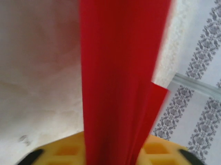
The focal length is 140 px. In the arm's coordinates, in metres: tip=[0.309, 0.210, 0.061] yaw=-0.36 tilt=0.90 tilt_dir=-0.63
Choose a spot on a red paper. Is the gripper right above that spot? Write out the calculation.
Red paper: pixel (117, 85)
Spot straight below the gripper: (62, 98)
Gap right in the image ≈ 0.004 m
Gap up in the image ≈ 0.041 m
Image right, in the arm's axes = (cos(yaw), sin(yaw)) = (cos(-0.36), sin(-0.36)) = (0.936, -0.352)
Image up, in the arm's axes = (-sin(yaw), cos(yaw)) = (0.352, 0.936)
Move = gap right · image right + gap up · image up = 0.004 · (0.936, -0.352) + 0.041 · (0.352, 0.936) = (0.018, 0.037) m
Target = tip + move = (0.309, 0.210) + (0.018, 0.037) = (0.327, 0.247) m
Distance to move = √(0.018² + 0.037²) = 0.041 m
Lined up (within 0.02 m)? 0.041 ≥ 0.02, so no
